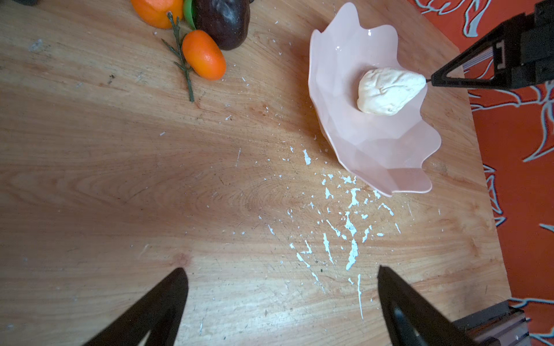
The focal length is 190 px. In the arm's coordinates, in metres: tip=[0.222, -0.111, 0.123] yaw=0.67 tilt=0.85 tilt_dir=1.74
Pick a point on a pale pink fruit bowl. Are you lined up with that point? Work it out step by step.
Pale pink fruit bowl: at (383, 147)
Where the gripper would land if lowered vertically: (224, 248)
Gap right in the image ≈ 0.246 m
Gap up in the image ≈ 0.133 m
Image right, in the arm's axes = (cos(yaw), sin(yaw)) = (cos(0.67), sin(0.67)) = (0.784, 0.621)
Image up, in the arm's axes = (-sin(yaw), cos(yaw)) = (-0.621, 0.784)
Move = gap right × image right + gap up × image up = 0.246 × (0.784, 0.621) + 0.133 × (-0.621, 0.784) = (0.110, 0.257) m
Goal = tip + move = (0.222, -0.111) + (0.110, 0.257) = (0.332, 0.146) m
Distance to move = √(0.110² + 0.257²) = 0.280 m
Lined up (within 0.02 m)? 0.280 ≥ 0.02, so no
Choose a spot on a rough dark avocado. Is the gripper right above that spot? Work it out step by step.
Rough dark avocado: at (222, 17)
Where the gripper would land if lowered vertically: (224, 248)
Gap right in the image ≈ -0.027 m
Gap up in the image ≈ 0.199 m
Image right, in the arm's axes = (cos(yaw), sin(yaw)) = (cos(0.67), sin(0.67)) = (0.784, 0.621)
Image up, in the arm's axes = (-sin(yaw), cos(yaw)) = (-0.621, 0.784)
Move = gap right × image right + gap up × image up = -0.027 × (0.784, 0.621) + 0.199 × (-0.621, 0.784) = (-0.145, 0.139) m
Goal = tip + move = (0.222, -0.111) + (-0.145, 0.139) = (0.077, 0.028) m
Distance to move = √((-0.145)² + 0.139²) = 0.201 m
Lined up (within 0.02 m)? 0.201 ≥ 0.02, so no
